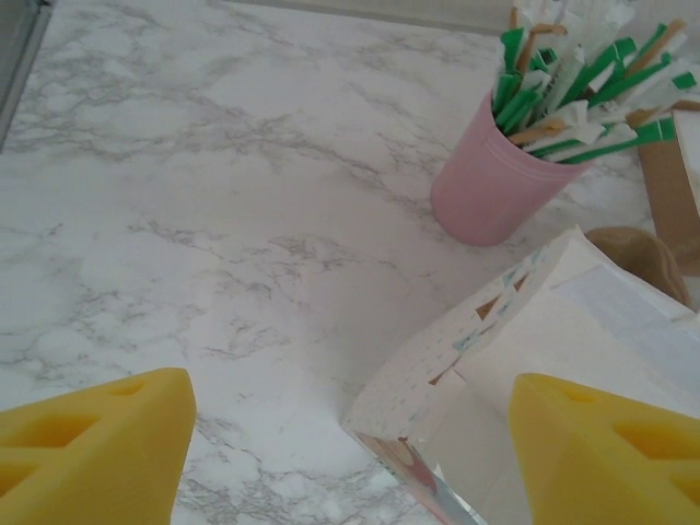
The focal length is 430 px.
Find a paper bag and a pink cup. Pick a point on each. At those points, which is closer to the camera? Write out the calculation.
Paper bag: pixel (564, 316), depth ≈ 16.3 cm
Pink cup: pixel (492, 185), depth ≈ 37.3 cm
Depths: 16.3 < 37.3
Answer: paper bag
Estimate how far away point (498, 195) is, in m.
0.38
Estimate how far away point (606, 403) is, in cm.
7.5
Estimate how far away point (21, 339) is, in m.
0.38
